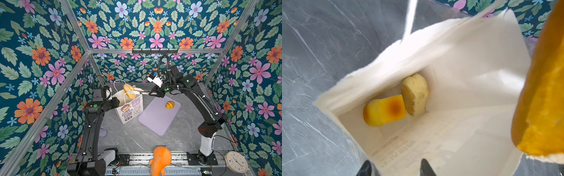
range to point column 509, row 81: 19.6 cm
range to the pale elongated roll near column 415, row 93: 28.9 cm
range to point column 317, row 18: 30.8 cm
